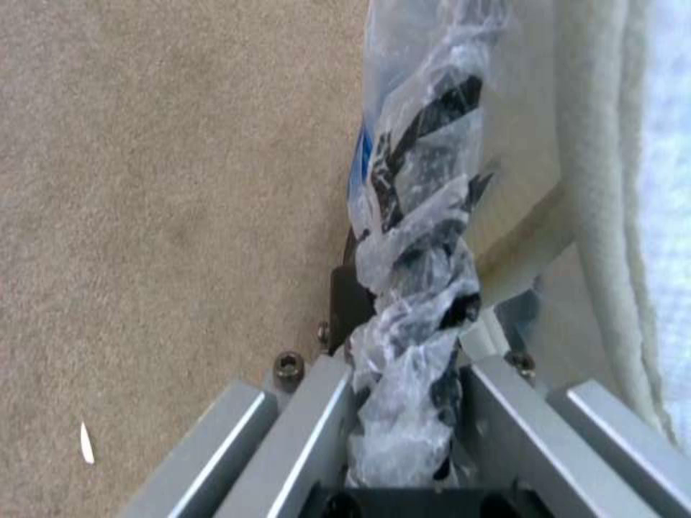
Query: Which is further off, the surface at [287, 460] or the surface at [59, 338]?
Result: the surface at [59, 338]
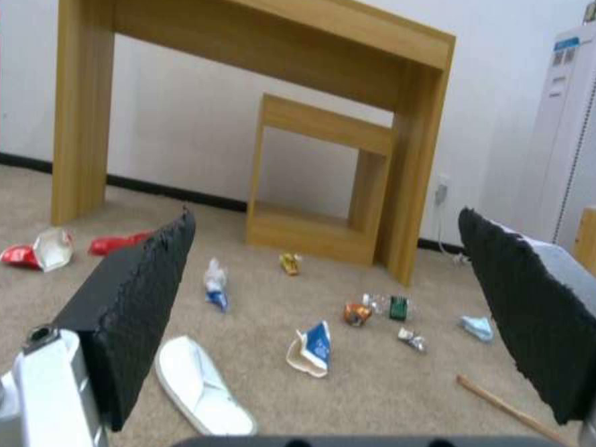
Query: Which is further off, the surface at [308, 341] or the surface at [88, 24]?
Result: the surface at [88, 24]
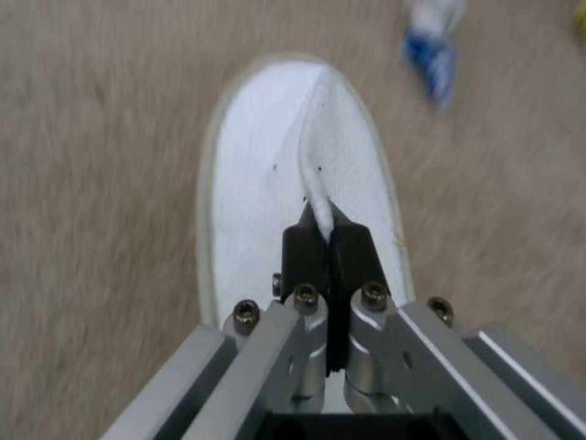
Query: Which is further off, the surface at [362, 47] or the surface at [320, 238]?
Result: the surface at [362, 47]
